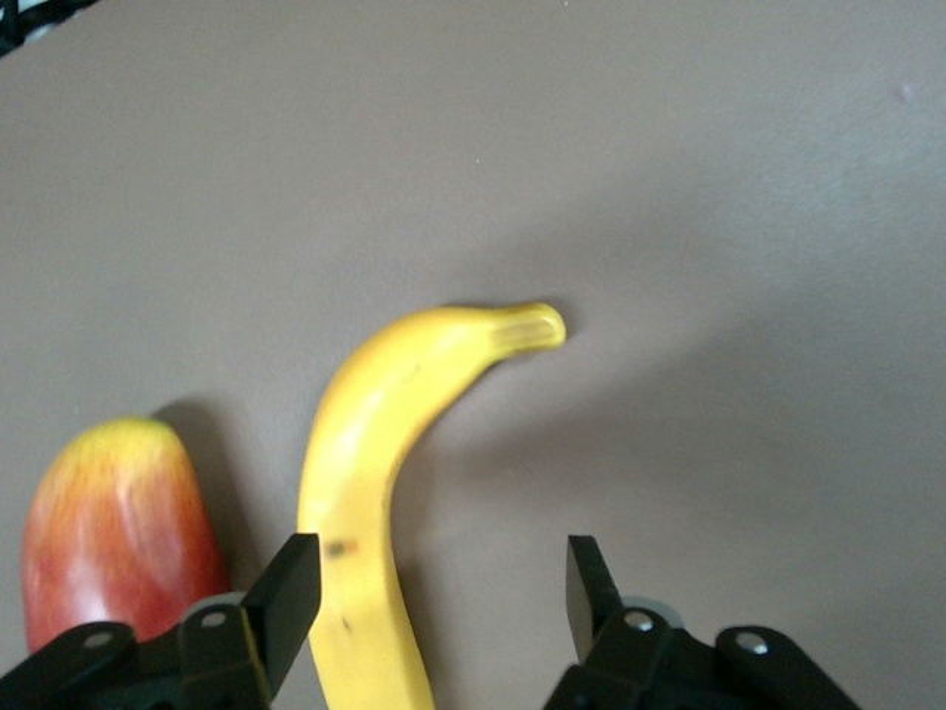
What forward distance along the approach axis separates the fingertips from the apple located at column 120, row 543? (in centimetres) Approx. 2.8 cm.
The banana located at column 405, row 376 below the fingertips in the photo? No.
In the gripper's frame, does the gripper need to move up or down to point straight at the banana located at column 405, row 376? You'd move up.
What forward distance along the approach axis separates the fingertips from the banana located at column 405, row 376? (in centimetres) Approx. 3.6 cm.
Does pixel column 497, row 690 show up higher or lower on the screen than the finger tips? Pixel column 497, row 690 is lower in the picture.
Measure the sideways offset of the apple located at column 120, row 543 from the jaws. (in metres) 0.111 m left, roughly.
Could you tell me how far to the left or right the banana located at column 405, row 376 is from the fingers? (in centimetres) My estimate is 1.4 cm left.
